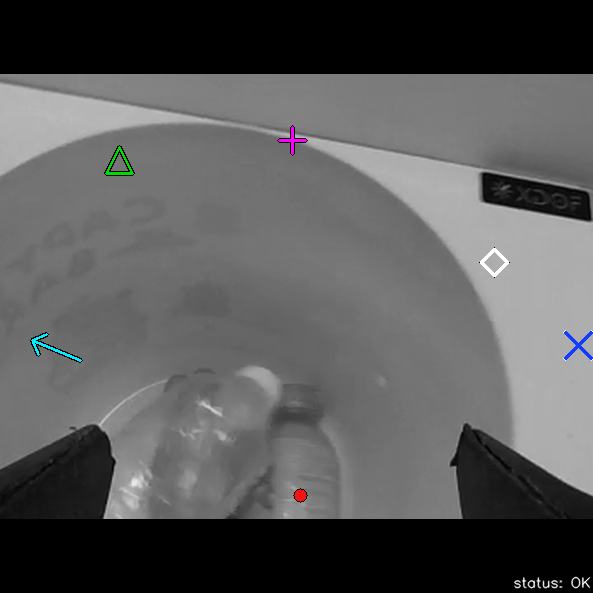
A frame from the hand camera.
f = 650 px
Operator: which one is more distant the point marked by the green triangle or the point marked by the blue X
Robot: The point marked by the blue X is deeper.
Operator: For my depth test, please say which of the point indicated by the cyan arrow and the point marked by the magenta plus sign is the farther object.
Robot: The point indicated by the cyan arrow.
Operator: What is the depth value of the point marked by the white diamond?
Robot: Approximately 56.4 cm.
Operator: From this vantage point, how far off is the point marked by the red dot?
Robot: Around 39.3 cm.
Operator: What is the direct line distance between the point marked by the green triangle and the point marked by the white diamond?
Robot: Around 37.8 cm.
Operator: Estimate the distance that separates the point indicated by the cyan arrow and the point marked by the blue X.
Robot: approx 42.9 cm
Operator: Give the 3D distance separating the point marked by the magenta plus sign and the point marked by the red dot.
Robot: Around 22.2 cm, point to point.
